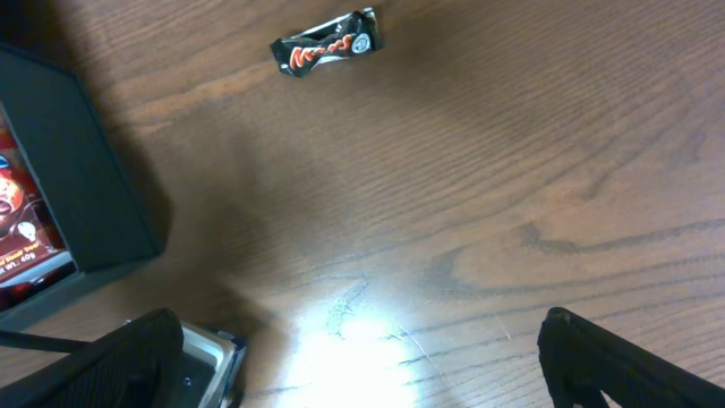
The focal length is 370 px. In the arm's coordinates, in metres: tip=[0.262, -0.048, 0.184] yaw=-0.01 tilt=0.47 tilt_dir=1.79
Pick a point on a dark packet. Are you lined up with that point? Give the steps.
Dark packet: pixel (346, 37)
Where the gripper would land: (388, 253)
Gap right in the picture ≈ -0.031 m
Gap up in the picture ≈ 0.160 m
Picture right, in the arm's axes = (cos(yaw), sin(yaw)) = (cos(-0.01), sin(-0.01)) = (1.000, -0.010)
Picture up, in the arm's axes = (-sin(yaw), cos(yaw)) = (0.010, 1.000)
Move = gap right · picture right + gap up · picture up = -0.031 · (1.000, -0.010) + 0.160 · (0.010, 1.000) = (-0.029, 0.160) m
Target = tip + move = (0.262, -0.048) + (-0.029, 0.160) = (0.233, 0.112) m
Distance to move = √((-0.029)² + 0.160²) = 0.163 m
Lined up (within 0.02 m)? 0.163 ≥ 0.02, so no
